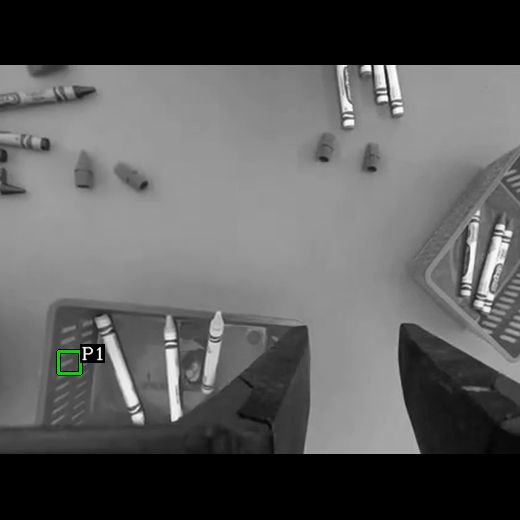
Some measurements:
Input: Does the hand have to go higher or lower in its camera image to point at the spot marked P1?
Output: down
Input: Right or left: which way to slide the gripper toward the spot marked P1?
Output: left
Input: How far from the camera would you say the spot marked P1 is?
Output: 24.3 cm
